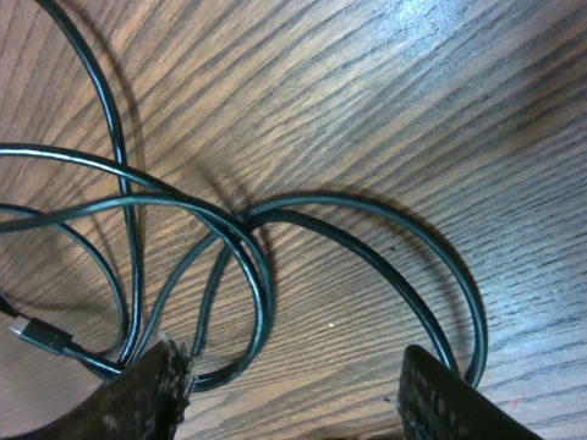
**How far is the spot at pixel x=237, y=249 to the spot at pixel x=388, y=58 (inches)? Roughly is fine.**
4 inches.

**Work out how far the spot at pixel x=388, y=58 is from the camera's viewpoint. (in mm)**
114 millimetres.

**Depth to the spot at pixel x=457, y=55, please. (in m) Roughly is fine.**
0.11 metres.

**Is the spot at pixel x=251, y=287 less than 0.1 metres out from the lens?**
Nope.

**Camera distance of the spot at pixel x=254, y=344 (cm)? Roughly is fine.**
19 centimetres.

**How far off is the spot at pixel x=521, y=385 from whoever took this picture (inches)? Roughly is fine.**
6 inches.

